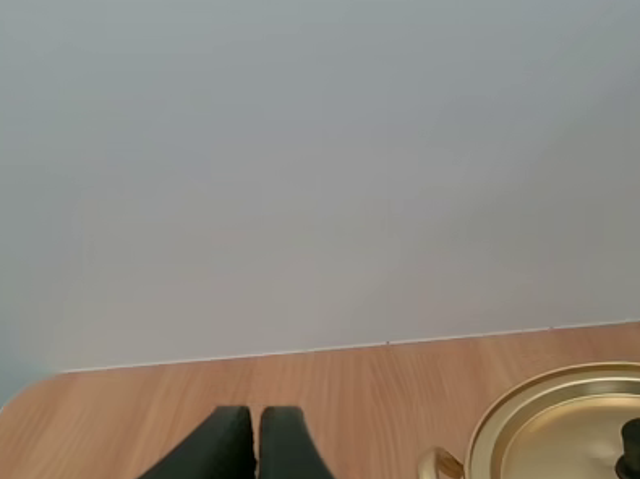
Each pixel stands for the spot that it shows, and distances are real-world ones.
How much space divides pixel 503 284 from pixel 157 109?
0.967ft

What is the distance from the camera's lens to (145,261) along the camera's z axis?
50.2cm

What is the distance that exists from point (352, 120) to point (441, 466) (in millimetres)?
236

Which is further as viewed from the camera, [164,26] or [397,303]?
[397,303]

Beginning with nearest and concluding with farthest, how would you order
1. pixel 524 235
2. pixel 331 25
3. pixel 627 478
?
1. pixel 627 478
2. pixel 331 25
3. pixel 524 235

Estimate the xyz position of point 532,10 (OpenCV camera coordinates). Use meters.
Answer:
(0.133, -0.143, 0.400)

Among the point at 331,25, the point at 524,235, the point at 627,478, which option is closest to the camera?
the point at 627,478

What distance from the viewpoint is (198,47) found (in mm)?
414

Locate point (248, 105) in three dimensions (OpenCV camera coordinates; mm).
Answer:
(-48, -90, 434)

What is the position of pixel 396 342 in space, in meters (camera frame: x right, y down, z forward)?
(0.065, 0.088, 0.538)

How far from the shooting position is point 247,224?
48.3 cm

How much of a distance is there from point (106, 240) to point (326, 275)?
0.571ft

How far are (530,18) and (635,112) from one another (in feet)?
0.34

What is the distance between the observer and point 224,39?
411 millimetres

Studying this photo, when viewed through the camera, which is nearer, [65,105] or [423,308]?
[65,105]

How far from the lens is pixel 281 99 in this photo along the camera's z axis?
1.417ft

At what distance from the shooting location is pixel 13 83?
0.43 meters

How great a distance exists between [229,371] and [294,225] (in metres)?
0.15

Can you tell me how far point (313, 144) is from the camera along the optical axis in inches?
17.66

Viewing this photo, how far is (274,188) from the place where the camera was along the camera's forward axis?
46.7cm

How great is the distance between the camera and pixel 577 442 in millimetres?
308

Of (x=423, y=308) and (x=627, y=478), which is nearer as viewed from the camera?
(x=627, y=478)

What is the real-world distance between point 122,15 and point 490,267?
0.32 metres
